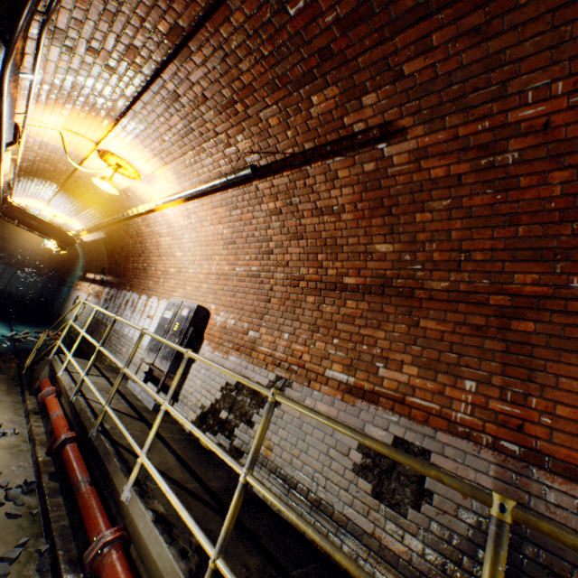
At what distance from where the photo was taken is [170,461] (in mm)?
3283

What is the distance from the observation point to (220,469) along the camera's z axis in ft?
11.7

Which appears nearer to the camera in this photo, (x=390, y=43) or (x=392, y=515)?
(x=390, y=43)

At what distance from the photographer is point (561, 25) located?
1678 mm

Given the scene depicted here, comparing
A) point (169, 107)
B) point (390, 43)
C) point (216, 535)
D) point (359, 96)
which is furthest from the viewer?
point (169, 107)

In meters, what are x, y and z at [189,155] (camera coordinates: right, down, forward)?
(-1.53, -2.04, 4.43)

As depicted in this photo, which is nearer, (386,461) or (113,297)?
(386,461)

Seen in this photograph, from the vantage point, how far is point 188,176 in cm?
489

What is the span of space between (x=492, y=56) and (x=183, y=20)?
8.11 feet

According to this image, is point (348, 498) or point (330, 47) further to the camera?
point (348, 498)

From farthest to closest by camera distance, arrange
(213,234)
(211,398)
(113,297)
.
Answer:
1. (113,297)
2. (213,234)
3. (211,398)

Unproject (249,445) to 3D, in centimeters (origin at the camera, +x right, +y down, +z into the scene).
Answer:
(-49, 197, 364)

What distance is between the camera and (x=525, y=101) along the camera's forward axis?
1.96 m

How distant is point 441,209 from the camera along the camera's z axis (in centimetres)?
262

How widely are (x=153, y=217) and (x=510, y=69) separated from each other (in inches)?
266

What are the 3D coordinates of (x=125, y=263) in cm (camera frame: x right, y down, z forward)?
(-535, -84, 948)

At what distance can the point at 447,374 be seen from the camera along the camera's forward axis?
2549 mm

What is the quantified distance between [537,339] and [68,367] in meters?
7.04

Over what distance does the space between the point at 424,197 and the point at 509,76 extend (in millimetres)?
963

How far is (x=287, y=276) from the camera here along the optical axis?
4160 mm

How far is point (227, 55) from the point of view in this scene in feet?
8.45

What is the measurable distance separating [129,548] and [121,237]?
8.60 m

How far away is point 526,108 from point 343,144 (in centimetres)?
145
